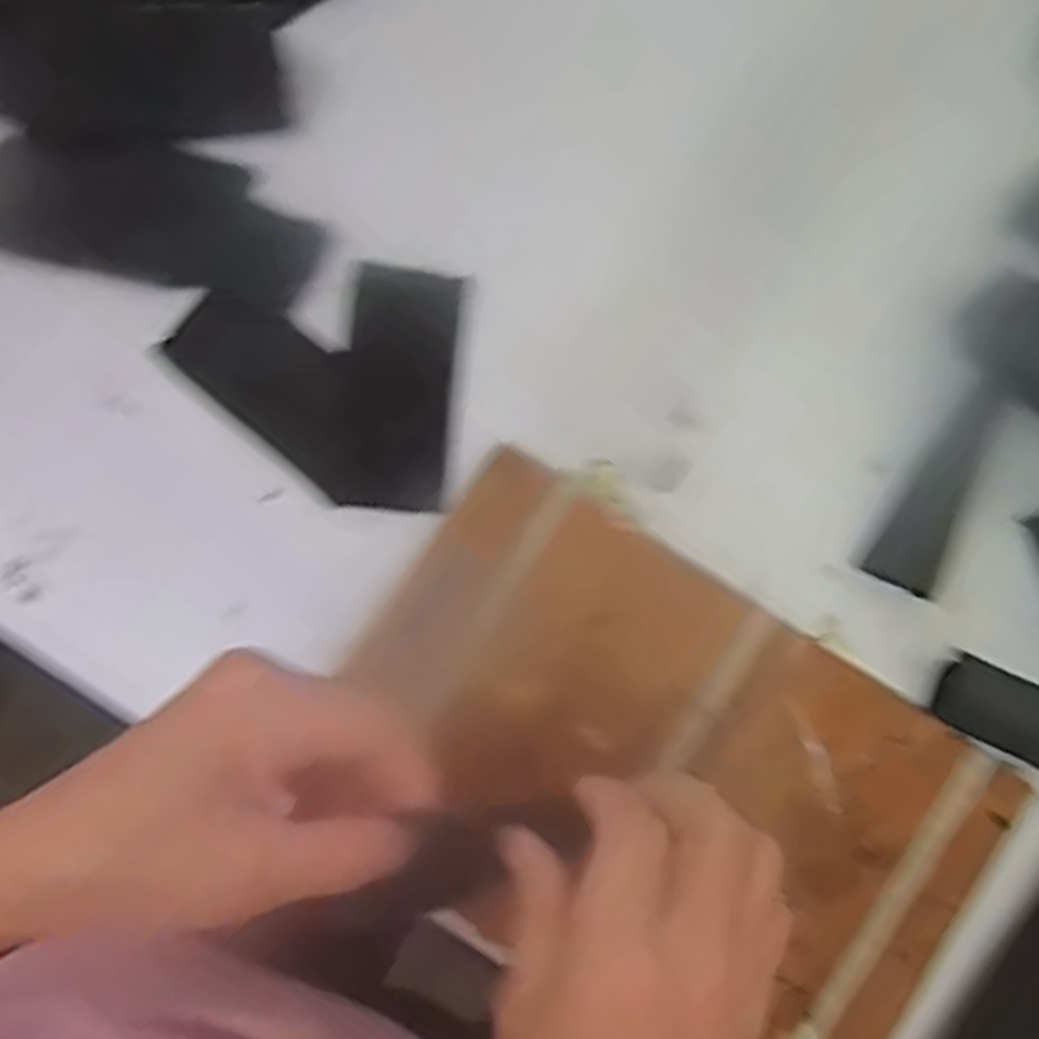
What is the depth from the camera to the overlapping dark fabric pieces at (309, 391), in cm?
46.8
